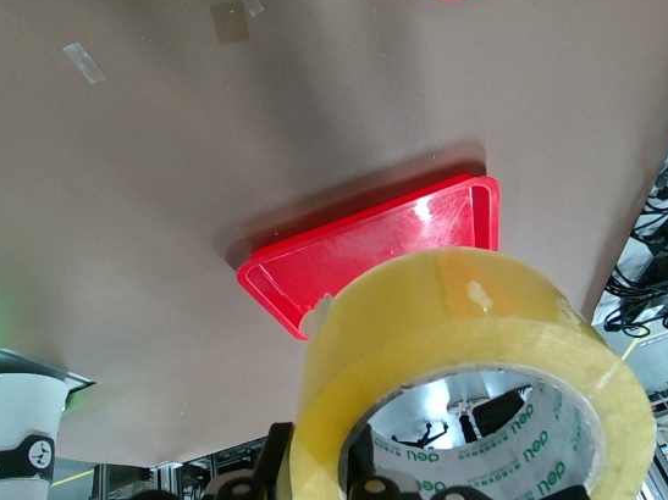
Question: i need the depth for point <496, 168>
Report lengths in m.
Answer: Depth: 0.56 m.

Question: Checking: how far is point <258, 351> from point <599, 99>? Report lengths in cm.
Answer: They're about 62 cm apart.

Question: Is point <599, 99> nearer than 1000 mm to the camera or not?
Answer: yes

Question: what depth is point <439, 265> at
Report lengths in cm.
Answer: Its depth is about 14 cm.

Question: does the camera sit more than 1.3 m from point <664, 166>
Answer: no

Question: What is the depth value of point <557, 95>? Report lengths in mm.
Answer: The camera is 485 mm from point <557, 95>.

